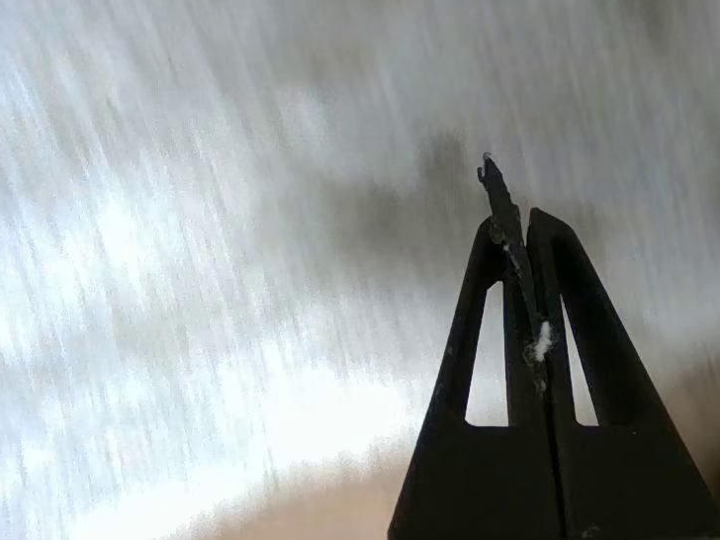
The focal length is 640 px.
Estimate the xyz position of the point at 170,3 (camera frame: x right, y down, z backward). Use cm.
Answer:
(-3.3, -4.8, -12.2)

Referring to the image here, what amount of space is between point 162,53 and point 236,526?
20.2 cm

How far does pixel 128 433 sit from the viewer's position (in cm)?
20.5

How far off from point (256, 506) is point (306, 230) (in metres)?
0.145

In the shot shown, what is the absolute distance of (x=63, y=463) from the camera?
0.209 metres

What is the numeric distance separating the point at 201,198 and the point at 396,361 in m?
0.083

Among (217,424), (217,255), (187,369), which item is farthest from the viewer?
(217,424)

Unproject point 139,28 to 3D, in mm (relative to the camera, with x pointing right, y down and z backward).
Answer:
(-38, -43, -122)

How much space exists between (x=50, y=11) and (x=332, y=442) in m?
0.160

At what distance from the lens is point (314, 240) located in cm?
15.9

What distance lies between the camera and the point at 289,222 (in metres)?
0.154

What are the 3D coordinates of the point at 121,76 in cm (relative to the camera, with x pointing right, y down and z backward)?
(-4.2, -3.5, -12.3)

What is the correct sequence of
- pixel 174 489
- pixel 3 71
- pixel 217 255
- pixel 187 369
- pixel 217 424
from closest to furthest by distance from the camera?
pixel 3 71
pixel 217 255
pixel 187 369
pixel 217 424
pixel 174 489

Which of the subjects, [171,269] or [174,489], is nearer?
[171,269]

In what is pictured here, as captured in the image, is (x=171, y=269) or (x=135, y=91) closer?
(x=135, y=91)

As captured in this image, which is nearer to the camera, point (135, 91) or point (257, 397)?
point (135, 91)

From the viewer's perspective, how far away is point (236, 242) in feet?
0.511

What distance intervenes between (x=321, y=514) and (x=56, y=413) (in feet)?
0.408

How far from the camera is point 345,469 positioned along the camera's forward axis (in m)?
0.249

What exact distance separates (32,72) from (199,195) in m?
0.037

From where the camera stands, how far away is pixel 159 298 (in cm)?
16.5

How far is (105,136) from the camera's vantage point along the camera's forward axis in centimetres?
13.1

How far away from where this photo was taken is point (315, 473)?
24.7 centimetres
